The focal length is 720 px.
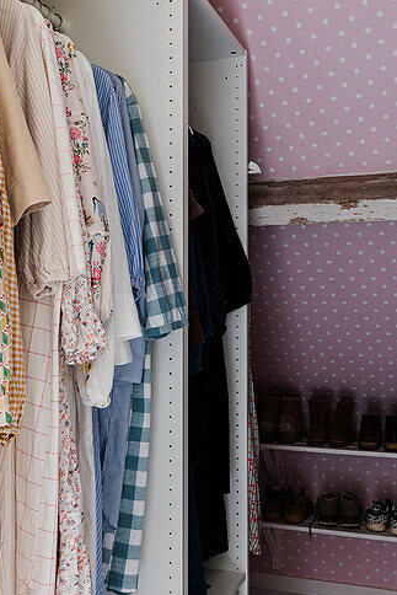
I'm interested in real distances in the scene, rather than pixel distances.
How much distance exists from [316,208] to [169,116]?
3.09 feet

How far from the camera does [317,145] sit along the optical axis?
2.38m

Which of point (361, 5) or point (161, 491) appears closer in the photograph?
point (161, 491)

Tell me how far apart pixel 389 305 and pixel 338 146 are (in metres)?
0.73

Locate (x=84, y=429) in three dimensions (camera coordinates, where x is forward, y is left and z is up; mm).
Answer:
(1376, 217, -253)

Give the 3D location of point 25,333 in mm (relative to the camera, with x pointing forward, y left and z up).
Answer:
(1186, 282, -60)

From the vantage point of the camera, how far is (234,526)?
2254mm

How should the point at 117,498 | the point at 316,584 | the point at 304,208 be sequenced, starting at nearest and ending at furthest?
the point at 117,498, the point at 304,208, the point at 316,584

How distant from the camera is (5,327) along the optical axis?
1.01m

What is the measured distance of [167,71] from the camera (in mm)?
1635

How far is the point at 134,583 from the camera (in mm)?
1524

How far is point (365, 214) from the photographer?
2.38 m

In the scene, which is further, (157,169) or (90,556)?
(157,169)

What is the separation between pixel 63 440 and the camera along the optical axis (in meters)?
1.22

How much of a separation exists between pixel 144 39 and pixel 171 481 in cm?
99

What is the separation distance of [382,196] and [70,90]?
1.37 metres

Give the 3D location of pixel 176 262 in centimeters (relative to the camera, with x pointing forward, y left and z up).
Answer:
(158, 5, 8)

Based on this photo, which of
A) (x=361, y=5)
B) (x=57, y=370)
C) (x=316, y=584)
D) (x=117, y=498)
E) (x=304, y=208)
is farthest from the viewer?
(x=316, y=584)

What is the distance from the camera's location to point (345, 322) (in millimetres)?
2912

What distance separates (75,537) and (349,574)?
2.35 metres

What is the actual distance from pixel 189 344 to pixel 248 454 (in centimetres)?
66

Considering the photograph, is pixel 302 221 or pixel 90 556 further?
pixel 302 221

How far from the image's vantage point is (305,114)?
7.53 ft
